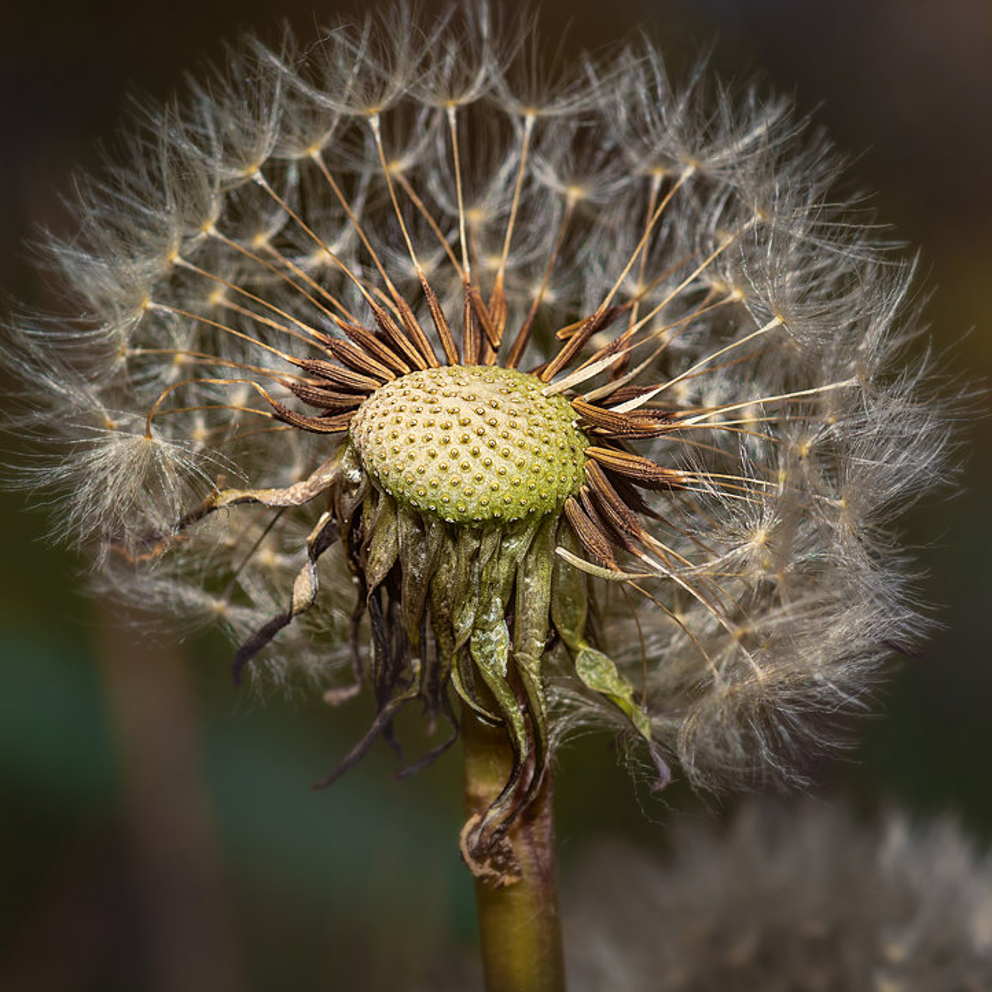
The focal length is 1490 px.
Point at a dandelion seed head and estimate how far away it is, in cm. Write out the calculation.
Position in the image: (498, 294)
Opposite edges: (41, 248), (899, 511)
Apparent span = sqrt((899 - 41)^2 + (511 - 248)^2) = 897 px
Actual span: about 4.2 cm
Distance = focal length * actual span / apparent span = 1490 * 4.2 / 897 = 7.0 cm
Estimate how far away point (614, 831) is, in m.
0.10
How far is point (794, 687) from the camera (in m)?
0.07
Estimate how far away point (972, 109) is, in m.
0.09
